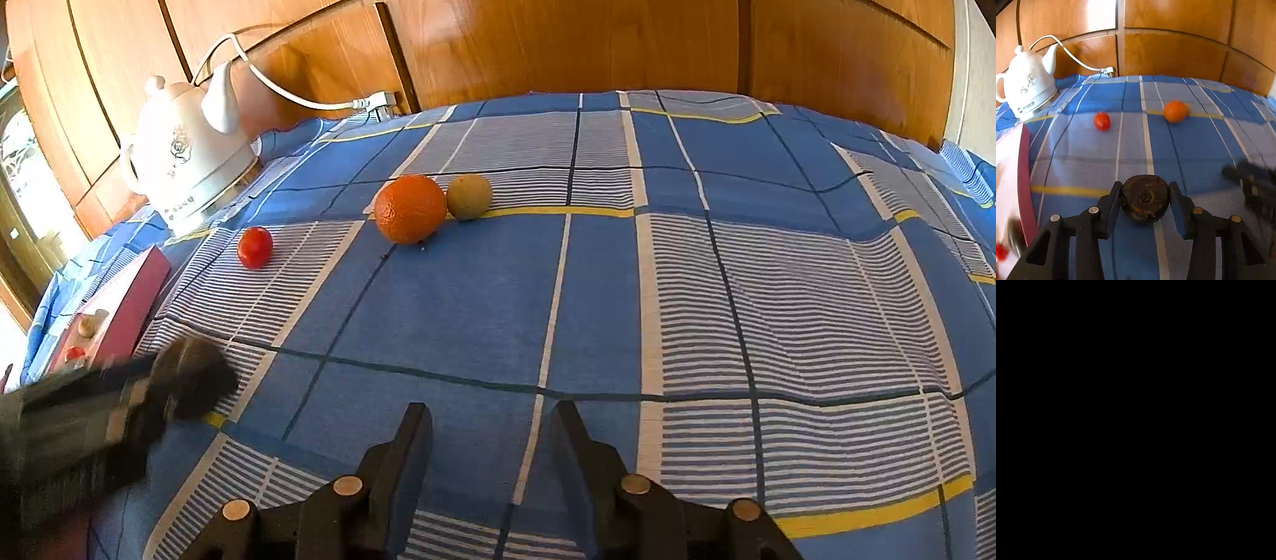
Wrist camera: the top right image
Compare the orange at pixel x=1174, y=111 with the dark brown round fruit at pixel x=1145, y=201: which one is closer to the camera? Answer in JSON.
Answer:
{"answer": "dark brown round fruit"}
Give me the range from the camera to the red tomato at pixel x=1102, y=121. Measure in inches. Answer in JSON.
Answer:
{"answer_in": 7.5}
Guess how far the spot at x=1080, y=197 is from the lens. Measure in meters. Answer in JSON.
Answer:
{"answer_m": 0.123}
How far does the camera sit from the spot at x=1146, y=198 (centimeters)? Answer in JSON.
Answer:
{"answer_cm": 9.3}
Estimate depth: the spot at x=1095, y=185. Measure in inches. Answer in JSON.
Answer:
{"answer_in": 5.3}
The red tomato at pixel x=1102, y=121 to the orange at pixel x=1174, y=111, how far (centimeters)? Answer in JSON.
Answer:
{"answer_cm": 11.2}
